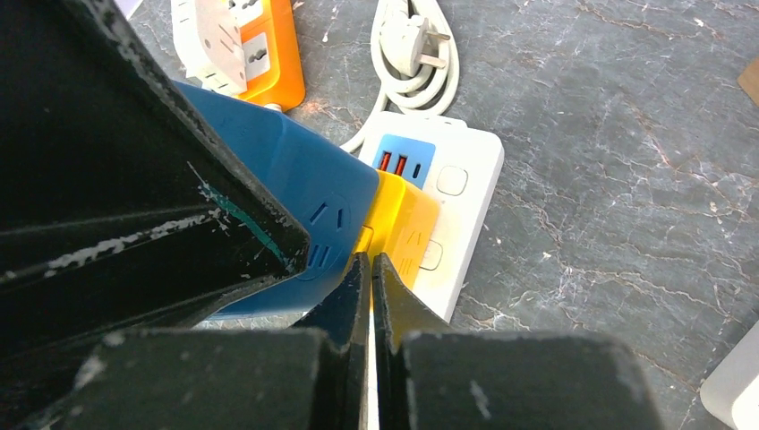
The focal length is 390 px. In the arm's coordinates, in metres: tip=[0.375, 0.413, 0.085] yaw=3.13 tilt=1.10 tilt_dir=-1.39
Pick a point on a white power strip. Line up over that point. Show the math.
White power strip: pixel (731, 384)
Going straight down, the gripper lands at: (373, 259)
Gap right in the picture ~ 0.131 m
Gap up in the picture ~ -0.050 m
Picture right, in the arm's axes = (cos(yaw), sin(yaw)) = (cos(3.13), sin(3.13)) = (-1.000, 0.012)
Picture up, in the arm's axes = (-sin(yaw), cos(yaw)) = (-0.012, -1.000)
Move = gap right * picture right + gap up * picture up = 0.131 * (-1.000, 0.012) + (-0.050) * (-0.012, -1.000) = (-0.130, 0.052) m
Goal = tip + move = (0.375, 0.413) + (-0.130, 0.052) = (0.245, 0.465) m
Length of the move = sqrt((-0.130)**2 + 0.052**2) = 0.140 m
Lined up before moving (within 0.02 m)? 0.140 >= 0.02, so no
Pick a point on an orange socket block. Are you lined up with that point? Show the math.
Orange socket block: pixel (269, 39)
Going straight down, the gripper lands at: (373, 259)
Gap right in the picture ~ -0.107 m
Gap up in the picture ~ 0.164 m
Picture right, in the arm's axes = (cos(yaw), sin(yaw)) = (cos(3.13), sin(3.13)) = (-1.000, 0.012)
Picture up, in the arm's axes = (-sin(yaw), cos(yaw)) = (-0.012, -1.000)
Move = gap right * picture right + gap up * picture up = -0.107 * (-1.000, 0.012) + 0.164 * (-0.012, -1.000) = (0.105, -0.165) m
Goal = tip + move = (0.375, 0.413) + (0.105, -0.165) = (0.480, 0.248) m
Length of the move = sqrt(0.105**2 + (-0.165)**2) = 0.196 m
Lined up (within 0.02 m)? 0.196 >= 0.02, so no
